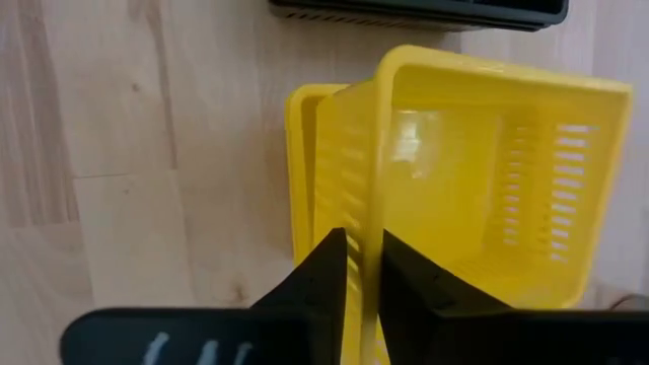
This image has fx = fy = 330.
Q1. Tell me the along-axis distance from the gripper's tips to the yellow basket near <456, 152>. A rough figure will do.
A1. About 8cm.

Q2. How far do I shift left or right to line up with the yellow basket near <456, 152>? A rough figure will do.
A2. 6cm right, roughly.

